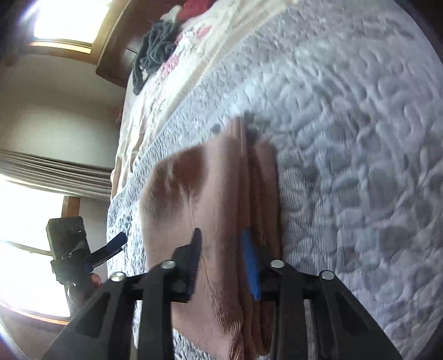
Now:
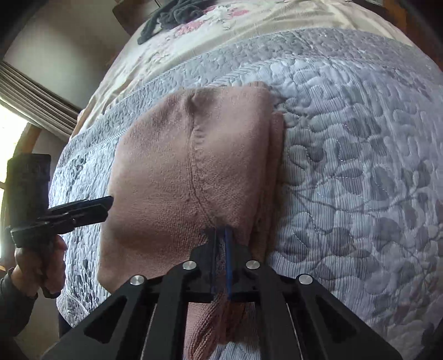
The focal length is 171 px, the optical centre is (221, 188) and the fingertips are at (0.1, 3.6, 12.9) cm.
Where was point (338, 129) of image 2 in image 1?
[323, 141]
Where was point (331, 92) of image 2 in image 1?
[305, 97]
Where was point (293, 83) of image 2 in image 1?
[269, 102]
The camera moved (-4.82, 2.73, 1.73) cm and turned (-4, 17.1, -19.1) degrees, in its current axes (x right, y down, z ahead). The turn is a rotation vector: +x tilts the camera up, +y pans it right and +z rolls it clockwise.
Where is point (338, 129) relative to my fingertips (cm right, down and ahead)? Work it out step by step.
Match in image 1: (323, 141)
Lens distortion: too large to triangulate
Depth ≈ 11.9 cm
Right of the camera ≈ 10.5 cm
Down from the camera ≈ -5.3 cm
From the fingertips = (right, down, depth) - fingertips = (10.5, -5.3, 11.9) - (0.1, 3.6, 12.9) = (10.4, -8.9, -1.0) cm
Between the fingers? no
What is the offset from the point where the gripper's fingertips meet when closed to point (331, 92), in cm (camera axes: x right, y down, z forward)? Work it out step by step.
Match in image 1: (305, 97)
Lens distortion: too large to triangulate
Depth ≈ 12.4 cm
Right of the camera ≈ 11.0 cm
Down from the camera ≈ -9.6 cm
From the fingertips = (right, down, depth) - fingertips = (11.0, -9.6, 12.4) - (0.1, 3.6, 12.9) = (10.9, -13.2, -0.5) cm
Between the fingers? no
